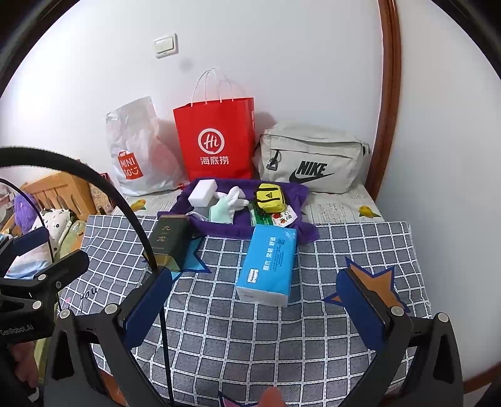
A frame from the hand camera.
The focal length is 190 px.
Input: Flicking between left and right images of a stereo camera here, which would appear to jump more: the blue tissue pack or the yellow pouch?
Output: the blue tissue pack
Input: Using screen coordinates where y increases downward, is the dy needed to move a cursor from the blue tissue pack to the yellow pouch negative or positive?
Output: negative
